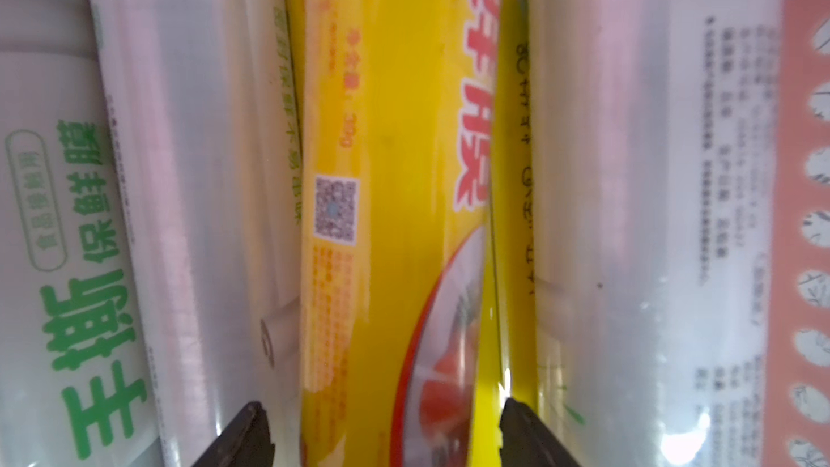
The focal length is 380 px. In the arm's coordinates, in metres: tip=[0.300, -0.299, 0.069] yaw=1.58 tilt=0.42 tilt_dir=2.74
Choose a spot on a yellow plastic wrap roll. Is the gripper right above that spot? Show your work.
Yellow plastic wrap roll: at (390, 142)
Going straight down, the gripper lands at: (391, 414)
Gap right in the picture ≈ -0.003 m
Gap up in the picture ≈ 0.061 m
Picture right, in the arm's axes = (cos(yaw), sin(yaw)) = (cos(1.58), sin(1.58)) = (-0.009, 1.000)
Picture up, in the arm's axes = (-sin(yaw), cos(yaw)) = (-1.000, -0.009)
Move = gap right × picture right + gap up × picture up = -0.003 × (-0.009, 1.000) + 0.061 × (-1.000, -0.009) = (-0.061, -0.004) m
New position = tip + move = (0.300, -0.299) + (-0.061, -0.004) = (0.239, -0.303) m
Length of the move = √((-0.061)² + (-0.004)²) = 0.061 m
Lined up (within 0.02 m)? 0.061 ≥ 0.02, so no
